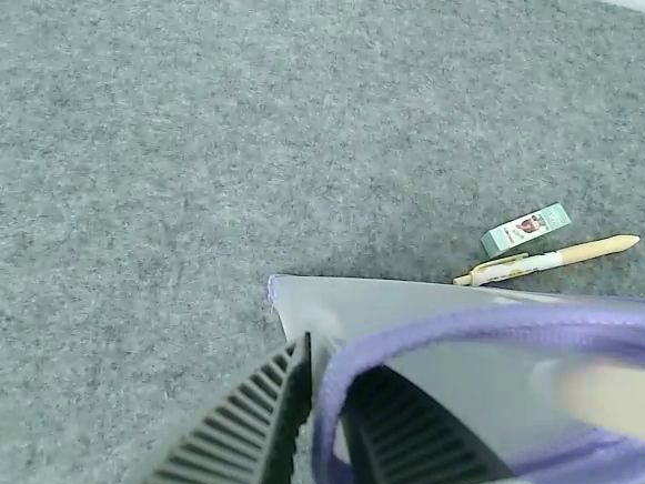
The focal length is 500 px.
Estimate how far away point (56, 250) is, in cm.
28.6
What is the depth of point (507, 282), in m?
0.330
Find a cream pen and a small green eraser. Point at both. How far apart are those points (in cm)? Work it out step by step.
Cream pen: pixel (550, 259), depth ≈ 32.9 cm
Small green eraser: pixel (524, 230), depth ≈ 32.8 cm
Difference in the image plane ≈ 2.5 cm
Depth difference = 32.9 - 32.8 = 0.1 cm
Total distance = sqrt(difference in the image plane^2 + depth difference^2) = sqrt(2.5^2 + 0.1^2) = 2.5 cm
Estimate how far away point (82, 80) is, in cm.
32.2
